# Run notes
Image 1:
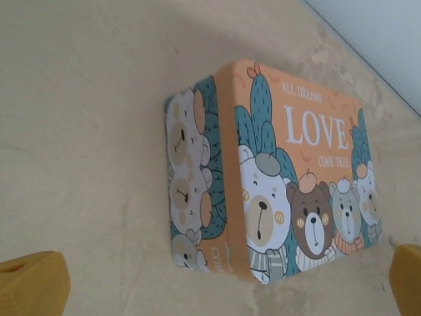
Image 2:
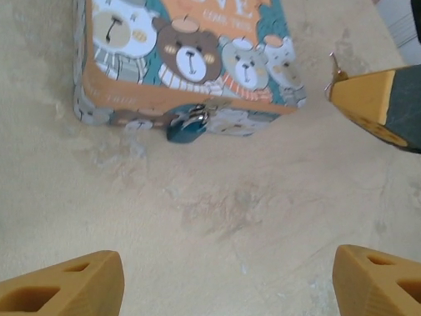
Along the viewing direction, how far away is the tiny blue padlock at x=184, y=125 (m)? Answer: ~0.255 m
